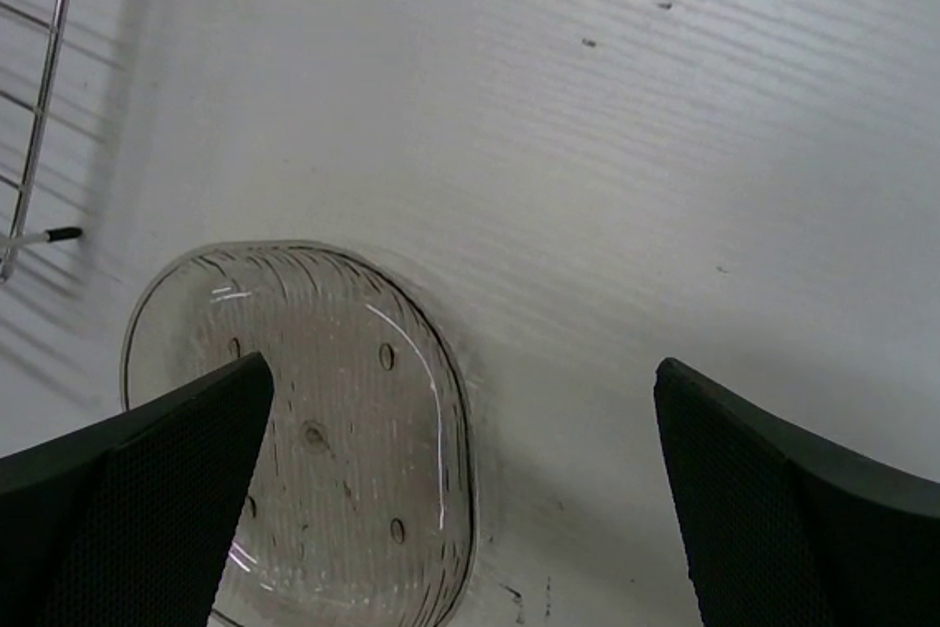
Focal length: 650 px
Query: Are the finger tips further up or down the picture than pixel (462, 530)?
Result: Up
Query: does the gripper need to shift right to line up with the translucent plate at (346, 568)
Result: No
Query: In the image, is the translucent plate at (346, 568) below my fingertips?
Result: Yes
